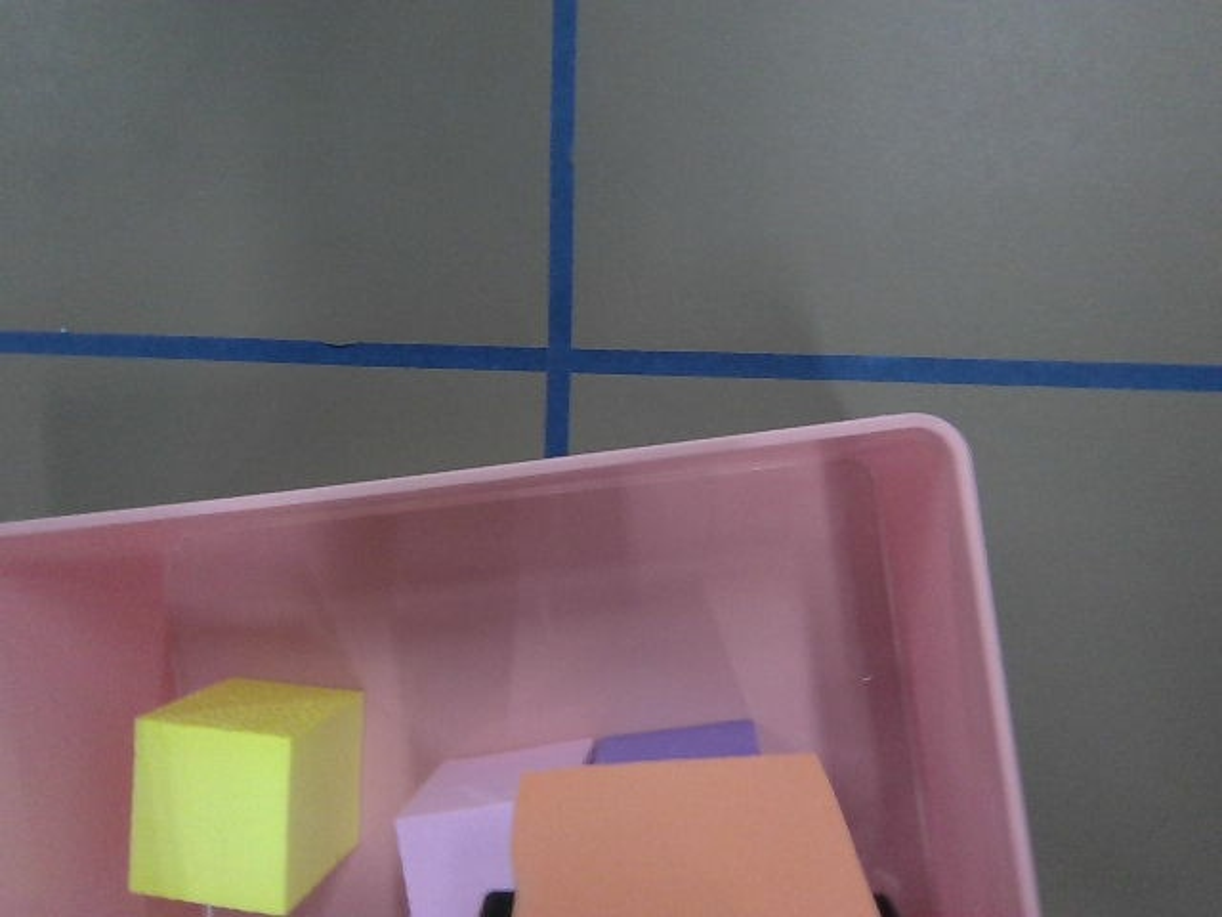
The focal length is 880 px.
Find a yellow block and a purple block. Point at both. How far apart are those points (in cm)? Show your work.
Yellow block: pixel (249, 765), depth ≈ 31.7 cm
Purple block: pixel (715, 740), depth ≈ 33.3 cm
Difference in the image plane ≈ 17.0 cm
Depth difference = 33.3 − 31.7 = 1.6 cm
Distance = √(difference in the image plane² + depth difference²) = √(17.0² + 1.6²) = 17.1 cm
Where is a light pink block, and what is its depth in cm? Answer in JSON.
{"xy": [455, 826], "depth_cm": 30.6}
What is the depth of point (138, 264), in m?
0.387
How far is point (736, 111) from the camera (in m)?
0.353
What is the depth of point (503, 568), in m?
0.363
